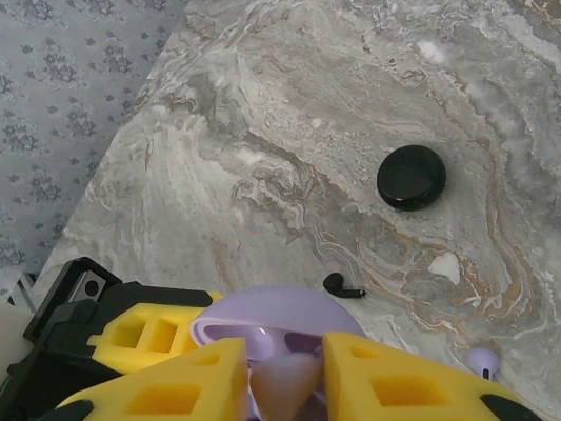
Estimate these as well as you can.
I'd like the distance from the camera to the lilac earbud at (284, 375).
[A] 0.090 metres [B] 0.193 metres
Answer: A
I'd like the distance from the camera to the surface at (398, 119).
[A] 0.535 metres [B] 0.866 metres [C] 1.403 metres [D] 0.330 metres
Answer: D
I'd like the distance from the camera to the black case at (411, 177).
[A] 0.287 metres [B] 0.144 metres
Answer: A
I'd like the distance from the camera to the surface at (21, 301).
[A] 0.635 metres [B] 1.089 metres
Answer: A
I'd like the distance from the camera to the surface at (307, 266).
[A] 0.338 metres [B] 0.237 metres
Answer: A
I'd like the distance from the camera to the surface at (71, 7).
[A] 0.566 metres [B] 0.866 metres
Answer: A
